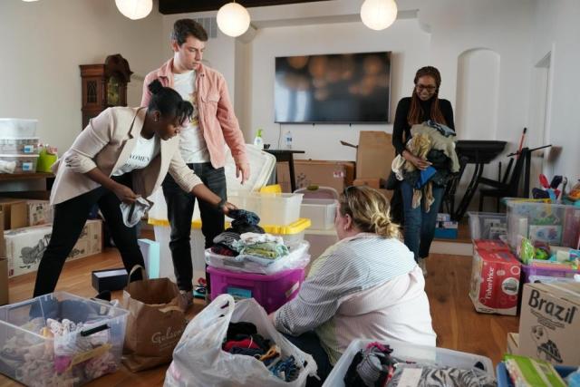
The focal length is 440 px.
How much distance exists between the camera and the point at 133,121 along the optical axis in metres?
1.74

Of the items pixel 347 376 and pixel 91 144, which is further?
pixel 91 144

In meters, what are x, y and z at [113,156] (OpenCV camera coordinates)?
(-0.69, -0.15, 1.72)

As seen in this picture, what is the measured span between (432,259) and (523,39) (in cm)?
265

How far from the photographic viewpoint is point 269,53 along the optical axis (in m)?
5.56

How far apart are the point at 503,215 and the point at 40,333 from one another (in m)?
2.78

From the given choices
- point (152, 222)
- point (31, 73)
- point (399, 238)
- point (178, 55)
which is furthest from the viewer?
point (31, 73)

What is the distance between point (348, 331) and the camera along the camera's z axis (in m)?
1.24

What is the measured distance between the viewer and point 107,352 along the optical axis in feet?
4.99

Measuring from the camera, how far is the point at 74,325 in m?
1.54

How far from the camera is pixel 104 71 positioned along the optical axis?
405 centimetres

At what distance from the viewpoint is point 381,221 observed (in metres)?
1.28

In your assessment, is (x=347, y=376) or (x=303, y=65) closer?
(x=347, y=376)

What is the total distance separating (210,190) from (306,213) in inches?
33.3

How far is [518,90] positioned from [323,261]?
4.22 m

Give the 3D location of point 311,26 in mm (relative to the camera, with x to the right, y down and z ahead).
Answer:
(259, -2027, 5352)

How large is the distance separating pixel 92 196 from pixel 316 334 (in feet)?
3.49

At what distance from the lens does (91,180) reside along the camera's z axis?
174 cm

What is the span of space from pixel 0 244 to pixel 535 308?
2.32 m

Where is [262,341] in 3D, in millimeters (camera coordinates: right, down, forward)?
(-79, 420, 1252)

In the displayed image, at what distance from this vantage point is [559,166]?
3.25 meters

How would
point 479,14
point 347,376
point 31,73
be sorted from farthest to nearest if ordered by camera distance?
point 479,14 → point 31,73 → point 347,376

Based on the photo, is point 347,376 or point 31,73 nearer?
point 347,376
